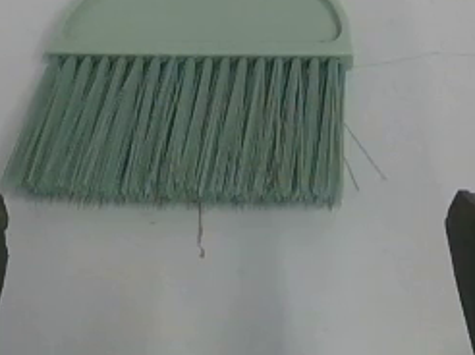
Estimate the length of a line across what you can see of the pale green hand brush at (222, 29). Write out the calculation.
True size ≈ 11.9 cm
Edges: (61, 25), (349, 33)
Apparent size = √((349 - 61)² + (33 - 25)²) = 288 px
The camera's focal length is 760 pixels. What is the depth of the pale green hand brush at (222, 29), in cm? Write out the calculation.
Depth = focal length × true size / apparent size = 760 × 11.9 / 288 = 31.4 cm
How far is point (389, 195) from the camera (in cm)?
25.8
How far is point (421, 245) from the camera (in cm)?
24.6
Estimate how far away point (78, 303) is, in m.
0.24
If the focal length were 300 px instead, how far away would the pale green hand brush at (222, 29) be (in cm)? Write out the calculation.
Depth = focal length × true size / apparent size = 300 × 11.9 / 288 = 12.4 cm
